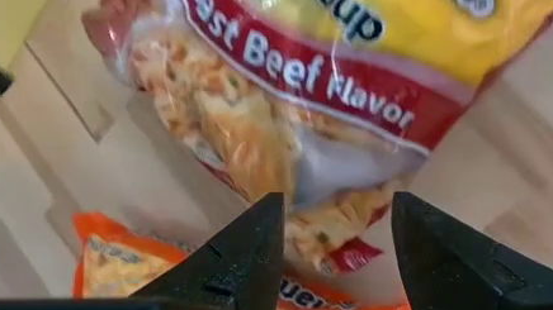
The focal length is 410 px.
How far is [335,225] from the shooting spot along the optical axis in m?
0.12

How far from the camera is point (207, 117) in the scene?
12.7 cm

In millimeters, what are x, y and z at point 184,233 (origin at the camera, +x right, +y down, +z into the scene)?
(-39, 33, 181)

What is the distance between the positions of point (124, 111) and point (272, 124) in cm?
9.7

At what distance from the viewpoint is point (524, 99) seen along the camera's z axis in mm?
116

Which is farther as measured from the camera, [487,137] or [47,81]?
[47,81]

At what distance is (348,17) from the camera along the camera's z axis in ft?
0.34

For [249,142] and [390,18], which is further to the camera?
[249,142]

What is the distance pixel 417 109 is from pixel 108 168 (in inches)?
5.82

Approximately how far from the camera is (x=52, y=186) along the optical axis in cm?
21.7

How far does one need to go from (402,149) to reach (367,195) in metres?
0.02

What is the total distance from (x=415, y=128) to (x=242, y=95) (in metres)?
0.05

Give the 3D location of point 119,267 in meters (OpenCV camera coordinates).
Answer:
(-0.058, 0.042, 0.161)

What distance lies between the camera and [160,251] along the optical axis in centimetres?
16.3

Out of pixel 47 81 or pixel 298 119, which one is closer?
pixel 298 119

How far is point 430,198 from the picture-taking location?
0.13 m

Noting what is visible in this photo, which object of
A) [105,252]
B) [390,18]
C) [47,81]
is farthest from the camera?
[47,81]

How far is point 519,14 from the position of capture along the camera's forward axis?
92mm

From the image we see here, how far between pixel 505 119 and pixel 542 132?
0.035 feet

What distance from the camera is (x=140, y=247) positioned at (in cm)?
16.5

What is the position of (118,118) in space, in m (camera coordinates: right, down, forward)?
(-0.070, -0.017, 0.191)

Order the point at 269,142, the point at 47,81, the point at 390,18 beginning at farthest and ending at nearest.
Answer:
the point at 47,81 > the point at 269,142 > the point at 390,18

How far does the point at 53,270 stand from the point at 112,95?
4.01 inches
